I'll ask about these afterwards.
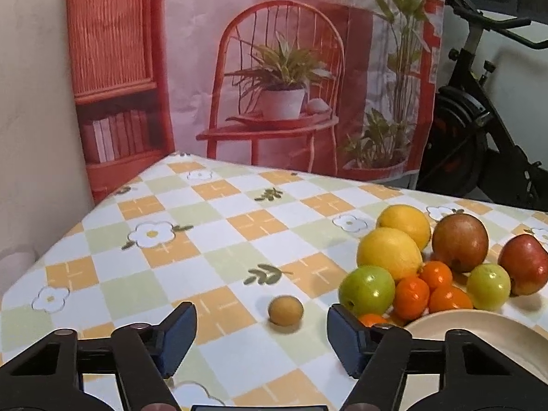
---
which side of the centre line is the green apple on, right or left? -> Right.
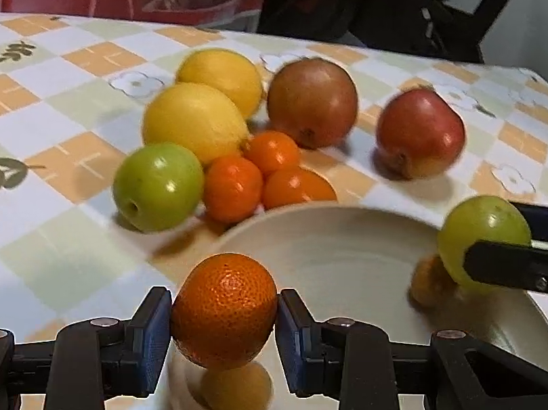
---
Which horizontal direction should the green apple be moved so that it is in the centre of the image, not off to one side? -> Right.
